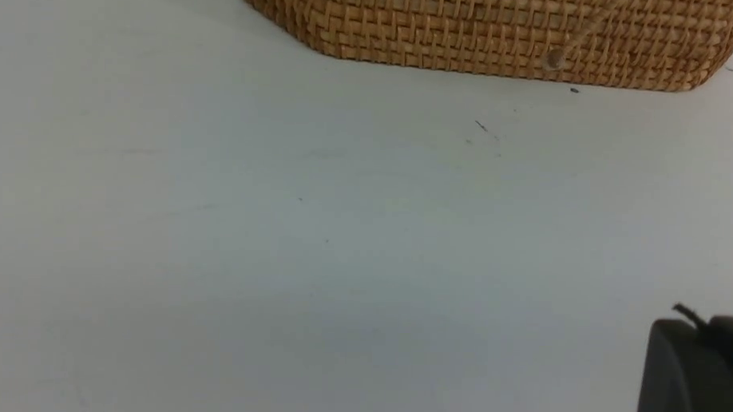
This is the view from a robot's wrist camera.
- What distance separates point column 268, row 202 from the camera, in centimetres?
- I'd say 26.1 centimetres.
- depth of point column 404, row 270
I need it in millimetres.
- 252 millimetres.
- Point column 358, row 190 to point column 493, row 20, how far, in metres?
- Estimated: 0.108 metres.
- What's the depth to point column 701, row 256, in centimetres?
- About 28.7 centimetres from the camera.
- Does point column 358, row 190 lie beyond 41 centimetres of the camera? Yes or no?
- no
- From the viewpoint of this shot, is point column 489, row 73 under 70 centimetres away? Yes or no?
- yes
